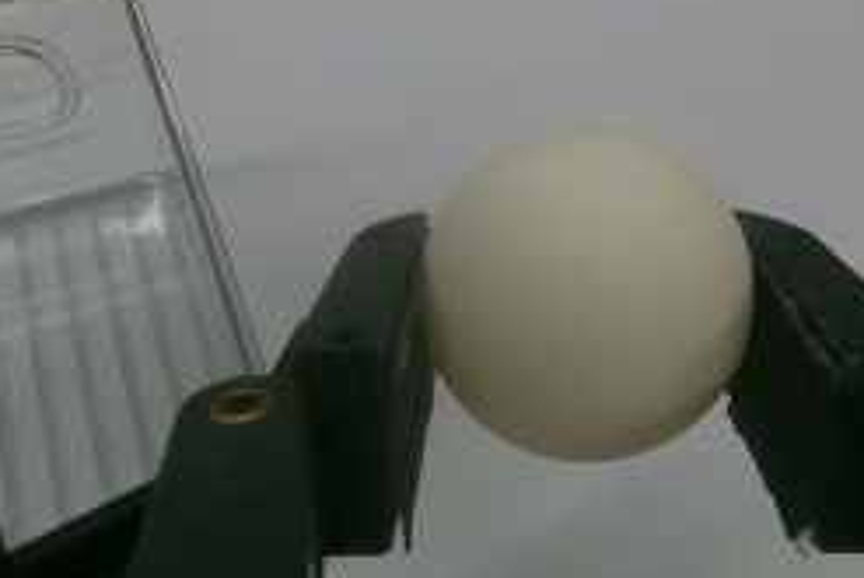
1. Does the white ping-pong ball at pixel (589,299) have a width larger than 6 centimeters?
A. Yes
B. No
B. No
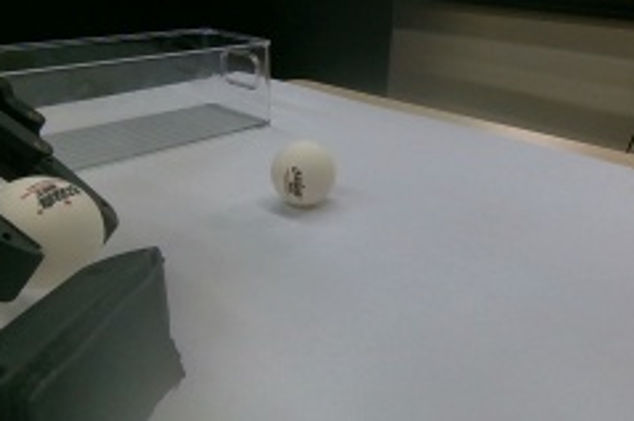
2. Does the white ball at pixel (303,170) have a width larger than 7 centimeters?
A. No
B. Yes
A. No
